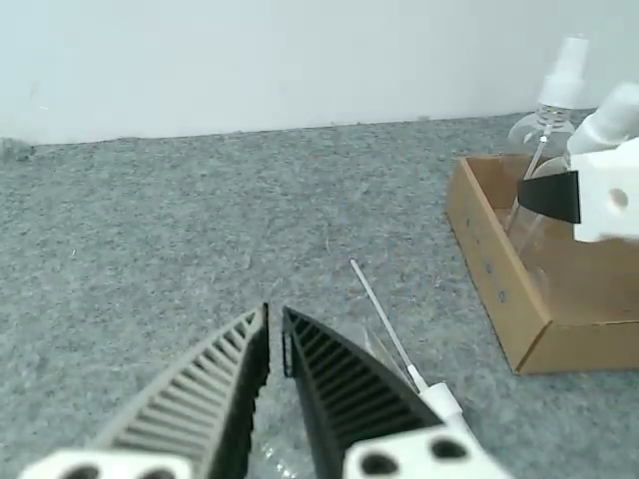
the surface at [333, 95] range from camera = 46 cm.
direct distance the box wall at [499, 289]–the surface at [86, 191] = 34 cm.
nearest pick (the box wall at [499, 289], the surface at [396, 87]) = The box wall at [499, 289].
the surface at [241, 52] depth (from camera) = 42 cm.
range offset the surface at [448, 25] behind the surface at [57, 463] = 36 cm.
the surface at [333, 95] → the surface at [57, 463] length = 43 cm.
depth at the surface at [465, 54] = 45 cm.
